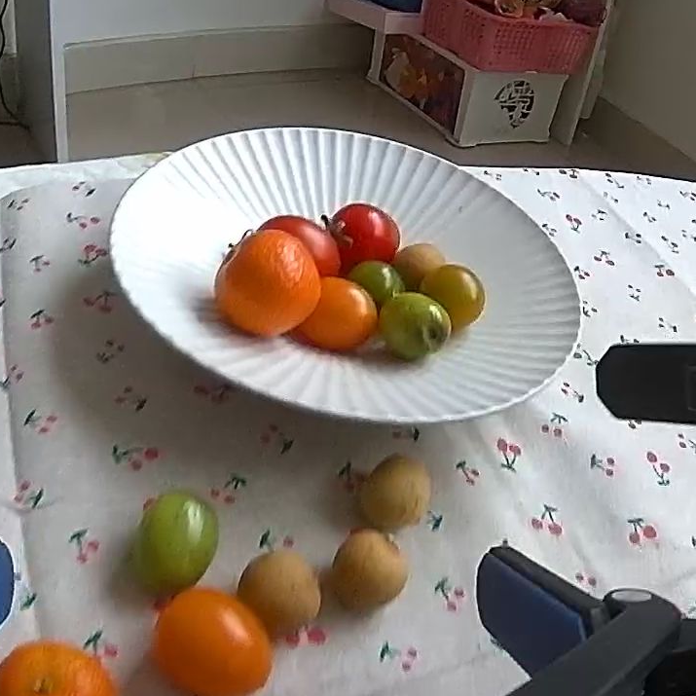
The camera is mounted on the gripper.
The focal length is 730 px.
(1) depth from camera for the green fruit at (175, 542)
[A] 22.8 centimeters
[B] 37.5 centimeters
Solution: A
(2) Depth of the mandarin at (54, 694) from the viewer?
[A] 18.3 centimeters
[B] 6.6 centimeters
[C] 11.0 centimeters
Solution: A
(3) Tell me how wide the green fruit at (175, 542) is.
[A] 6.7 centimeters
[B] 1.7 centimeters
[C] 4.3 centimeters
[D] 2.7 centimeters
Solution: D
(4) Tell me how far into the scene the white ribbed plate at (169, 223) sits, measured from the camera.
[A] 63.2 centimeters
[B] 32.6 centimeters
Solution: B
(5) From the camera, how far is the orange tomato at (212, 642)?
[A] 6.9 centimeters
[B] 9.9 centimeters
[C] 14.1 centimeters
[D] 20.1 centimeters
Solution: D
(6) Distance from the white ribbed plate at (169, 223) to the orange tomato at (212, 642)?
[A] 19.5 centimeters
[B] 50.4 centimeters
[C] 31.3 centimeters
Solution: A
